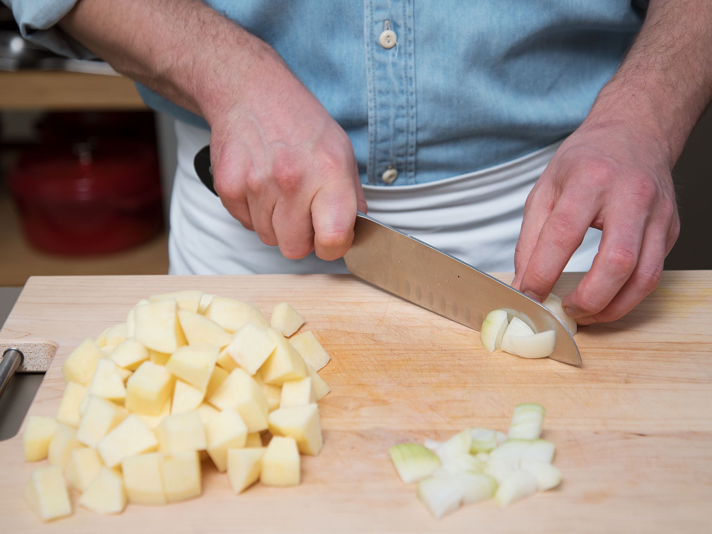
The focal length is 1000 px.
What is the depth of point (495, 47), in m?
0.71
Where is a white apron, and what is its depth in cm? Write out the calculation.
Position in the image: (411, 211)
Edges: (172, 225), (599, 232)
Size in pixels = sqrt((599 - 172)**2 + (232 - 225)**2) = 427 px
True size ~ 34.1 cm
Depth = focal length * true size / size in pixels = 1000 * 34.1 / 427 = 79.9 cm
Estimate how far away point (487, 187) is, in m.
0.77
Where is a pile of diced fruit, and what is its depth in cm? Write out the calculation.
Position in the image: (179, 406)
Edges: (25, 459), (326, 352)
Size in pixels = sqrt((326 - 25)**2 + (459 - 352)**2) = 319 px
True size ~ 18.3 cm
Depth = focal length * true size / size in pixels = 1000 * 18.3 / 319 = 57.4 cm
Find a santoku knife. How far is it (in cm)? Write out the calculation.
Position in the image: (433, 277)
Edges: (194, 164), (578, 352)
Size in pixels = sqrt((578 - 194)**2 + (352 - 164)**2) = 428 px
True size ~ 29.3 cm
Depth = focal length * true size / size in pixels = 1000 * 29.3 / 428 = 68.5 cm
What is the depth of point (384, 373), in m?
0.64
